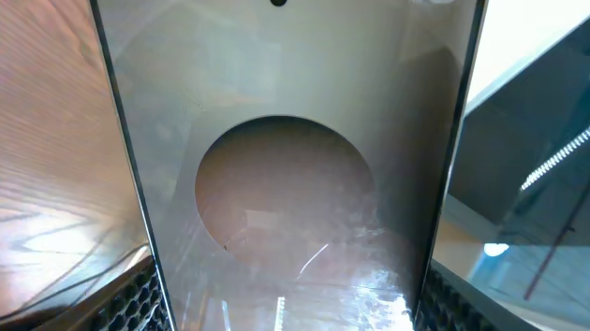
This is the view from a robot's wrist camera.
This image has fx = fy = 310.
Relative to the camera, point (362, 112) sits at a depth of 71 millimeters.
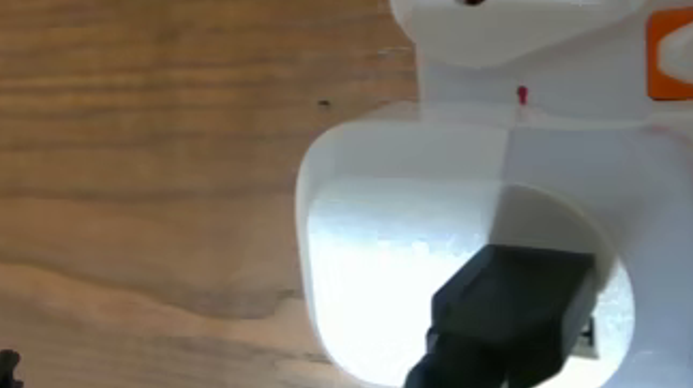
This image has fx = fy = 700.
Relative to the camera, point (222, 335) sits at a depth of 220 millimeters.
